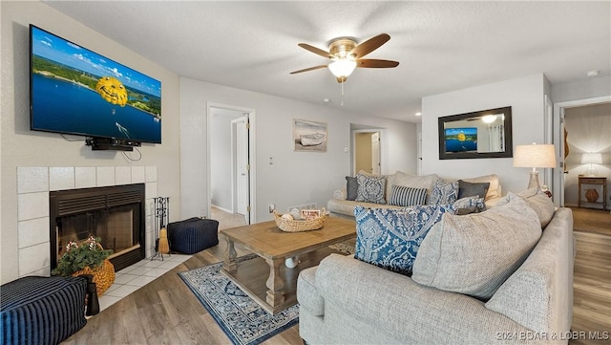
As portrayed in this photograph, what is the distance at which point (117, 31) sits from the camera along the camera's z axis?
2.42m

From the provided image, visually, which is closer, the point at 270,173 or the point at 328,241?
the point at 328,241

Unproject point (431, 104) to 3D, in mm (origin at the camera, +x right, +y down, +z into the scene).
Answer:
(2247, -1204, 4598)

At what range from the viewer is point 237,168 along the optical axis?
5.66 m

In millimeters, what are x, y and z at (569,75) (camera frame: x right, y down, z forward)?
(3689, -1361, 3617)

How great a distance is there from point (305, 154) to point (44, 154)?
12.3 feet

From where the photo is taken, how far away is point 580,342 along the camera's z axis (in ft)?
5.18

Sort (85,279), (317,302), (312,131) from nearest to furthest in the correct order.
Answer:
(317,302), (85,279), (312,131)

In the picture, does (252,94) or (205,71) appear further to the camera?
(252,94)

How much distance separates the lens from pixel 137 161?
9.66 feet

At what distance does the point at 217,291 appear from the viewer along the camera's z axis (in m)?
2.18

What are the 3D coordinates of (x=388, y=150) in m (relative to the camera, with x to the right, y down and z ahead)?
(2.26, -0.60, 7.07)

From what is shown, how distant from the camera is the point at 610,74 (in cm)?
358

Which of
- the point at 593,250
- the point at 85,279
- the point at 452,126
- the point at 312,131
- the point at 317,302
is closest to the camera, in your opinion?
the point at 317,302

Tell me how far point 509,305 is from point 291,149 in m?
4.34

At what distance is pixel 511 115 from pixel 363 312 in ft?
13.6

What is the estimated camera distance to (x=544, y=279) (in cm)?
73

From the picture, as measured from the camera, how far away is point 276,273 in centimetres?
191

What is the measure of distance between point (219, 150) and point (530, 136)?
19.6 feet

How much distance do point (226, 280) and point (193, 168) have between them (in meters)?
1.98

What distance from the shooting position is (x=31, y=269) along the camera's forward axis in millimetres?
1923

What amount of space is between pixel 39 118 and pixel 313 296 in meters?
2.36

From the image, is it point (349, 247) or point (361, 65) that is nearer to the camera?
point (361, 65)
